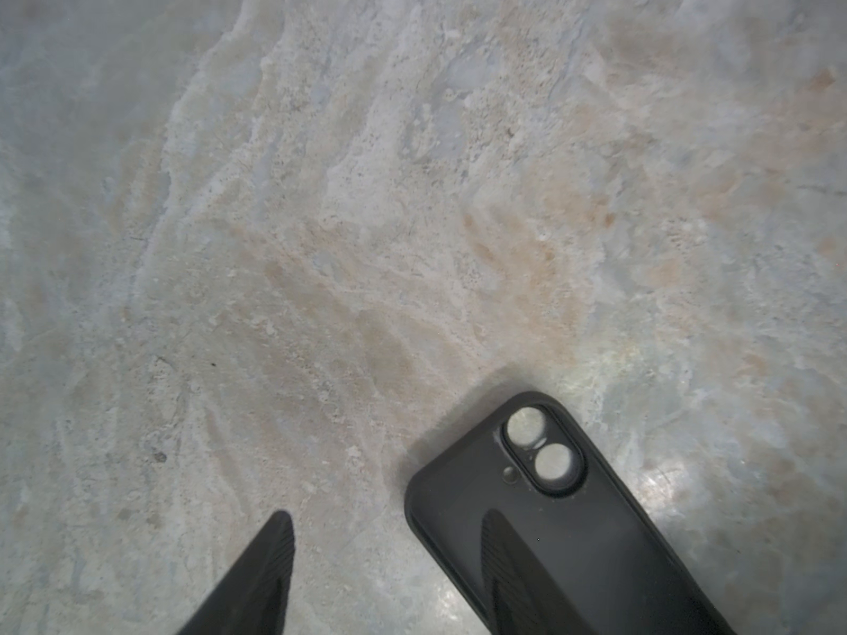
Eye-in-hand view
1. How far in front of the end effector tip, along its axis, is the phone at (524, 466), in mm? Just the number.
44
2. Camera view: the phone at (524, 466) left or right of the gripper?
right
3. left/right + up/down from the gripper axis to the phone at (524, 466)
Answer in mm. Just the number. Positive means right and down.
58, 26
